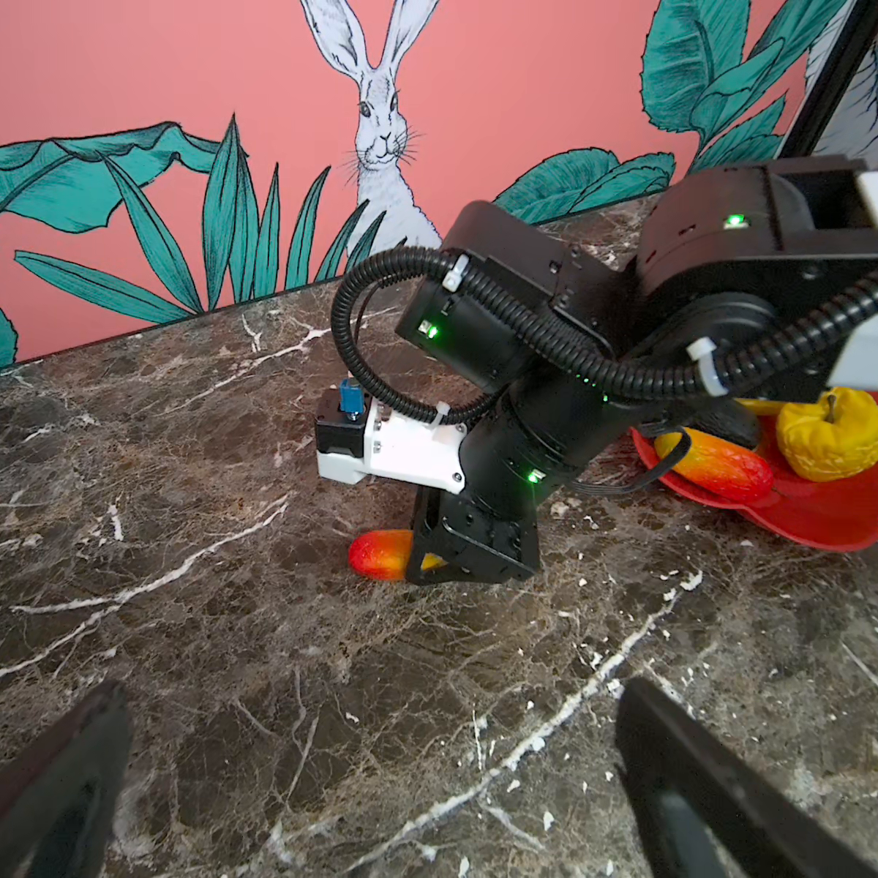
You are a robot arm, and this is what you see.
(1) Guess how far the fruit bowl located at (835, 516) is from the lens.
Solution: approx. 36.1 cm
(2) How far to the side of the end effector does the bumpy yellow fruit located at (831, 431) lie?
Solution: 34.4 cm right
(3) Tell me the distance from the viewpoint to the bumpy yellow fruit located at (831, 431).
Solution: approx. 36.6 cm
